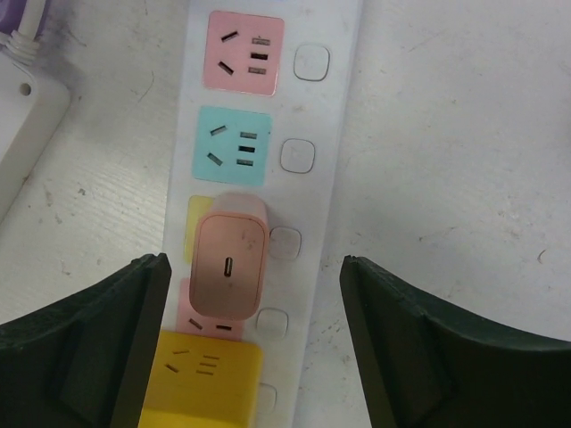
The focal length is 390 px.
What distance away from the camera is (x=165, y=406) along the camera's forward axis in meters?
0.142

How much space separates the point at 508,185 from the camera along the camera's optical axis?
21.3 cm

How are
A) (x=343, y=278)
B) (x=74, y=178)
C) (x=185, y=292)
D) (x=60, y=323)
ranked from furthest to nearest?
(x=74, y=178)
(x=185, y=292)
(x=343, y=278)
(x=60, y=323)

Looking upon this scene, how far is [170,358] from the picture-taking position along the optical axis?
17.0 centimetres

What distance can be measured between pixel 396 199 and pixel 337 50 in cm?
8.5

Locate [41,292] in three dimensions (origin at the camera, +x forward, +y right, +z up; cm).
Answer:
(22.3, -14.8, -4.7)

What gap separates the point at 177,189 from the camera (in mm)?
183

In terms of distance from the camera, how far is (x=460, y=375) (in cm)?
6.4

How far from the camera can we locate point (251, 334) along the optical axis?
0.638 feet

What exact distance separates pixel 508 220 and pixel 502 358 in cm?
18.7

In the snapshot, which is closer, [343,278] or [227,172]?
[343,278]

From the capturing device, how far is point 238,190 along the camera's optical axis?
0.600 feet

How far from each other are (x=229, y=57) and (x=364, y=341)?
0.131 m

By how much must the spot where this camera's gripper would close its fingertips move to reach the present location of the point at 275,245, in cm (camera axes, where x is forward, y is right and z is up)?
(3.8, 0.8, 0.3)

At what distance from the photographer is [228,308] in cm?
14.8

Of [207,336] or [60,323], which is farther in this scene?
[207,336]

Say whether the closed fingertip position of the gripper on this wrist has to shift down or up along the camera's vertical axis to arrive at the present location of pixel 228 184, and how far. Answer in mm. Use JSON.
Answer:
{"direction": "up", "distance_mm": 32}

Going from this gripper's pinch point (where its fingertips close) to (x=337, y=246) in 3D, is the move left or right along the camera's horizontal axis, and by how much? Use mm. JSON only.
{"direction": "right", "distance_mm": 42}

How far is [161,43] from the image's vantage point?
200 mm

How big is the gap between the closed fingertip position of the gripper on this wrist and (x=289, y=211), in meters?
0.043

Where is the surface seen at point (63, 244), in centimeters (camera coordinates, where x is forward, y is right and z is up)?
(21.8, -13.0, -1.8)

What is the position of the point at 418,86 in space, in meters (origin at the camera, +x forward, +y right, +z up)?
(0.204, 0.069, 0.066)

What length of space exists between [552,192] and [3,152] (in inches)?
11.15

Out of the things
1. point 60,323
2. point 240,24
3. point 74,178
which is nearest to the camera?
point 60,323

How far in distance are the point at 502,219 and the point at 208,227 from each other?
0.163 meters

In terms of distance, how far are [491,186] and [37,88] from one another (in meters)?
0.235

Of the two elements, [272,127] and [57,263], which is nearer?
[272,127]
